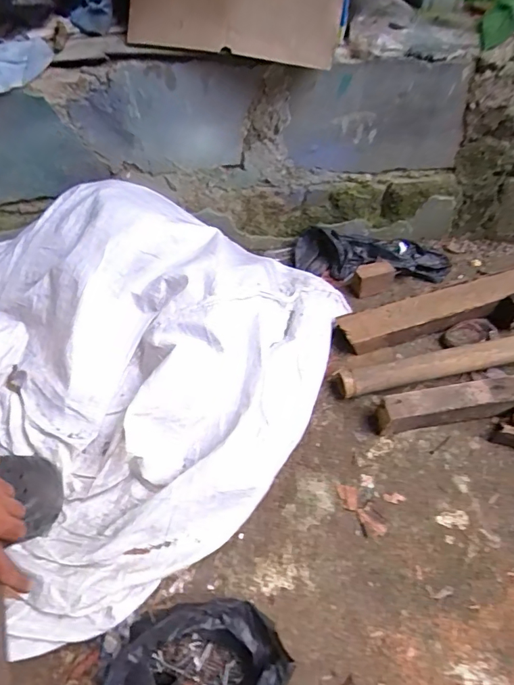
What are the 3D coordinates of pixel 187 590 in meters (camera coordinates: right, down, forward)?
(-0.092, 0.327, 0.609)

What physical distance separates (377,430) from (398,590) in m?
0.227

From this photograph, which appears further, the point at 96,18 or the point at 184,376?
the point at 96,18

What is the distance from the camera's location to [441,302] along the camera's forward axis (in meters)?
0.839

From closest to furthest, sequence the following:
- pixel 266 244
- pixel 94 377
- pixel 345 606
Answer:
pixel 345 606 → pixel 94 377 → pixel 266 244

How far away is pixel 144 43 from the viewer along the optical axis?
28.32 inches

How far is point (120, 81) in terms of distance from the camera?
2.414 ft

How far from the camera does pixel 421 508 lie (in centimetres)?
67.2

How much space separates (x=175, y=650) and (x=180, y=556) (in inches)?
4.08

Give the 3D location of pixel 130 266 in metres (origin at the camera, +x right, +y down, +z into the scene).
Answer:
(-0.201, -0.121, 0.735)

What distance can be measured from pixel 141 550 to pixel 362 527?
307mm

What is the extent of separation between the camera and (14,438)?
691mm

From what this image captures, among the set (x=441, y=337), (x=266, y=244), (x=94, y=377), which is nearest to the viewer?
(x=94, y=377)

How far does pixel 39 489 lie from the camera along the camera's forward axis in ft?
1.997

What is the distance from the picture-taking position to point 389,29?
0.816m

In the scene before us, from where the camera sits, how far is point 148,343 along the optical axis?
69.1 cm

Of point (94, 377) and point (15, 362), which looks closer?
point (94, 377)

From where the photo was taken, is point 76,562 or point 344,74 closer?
point 76,562

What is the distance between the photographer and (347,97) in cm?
80.5

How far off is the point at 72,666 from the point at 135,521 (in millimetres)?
179

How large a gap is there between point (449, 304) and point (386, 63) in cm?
42.2

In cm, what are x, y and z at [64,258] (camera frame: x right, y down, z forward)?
(-31.0, -13.6, 74.3)

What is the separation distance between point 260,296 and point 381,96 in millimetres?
418
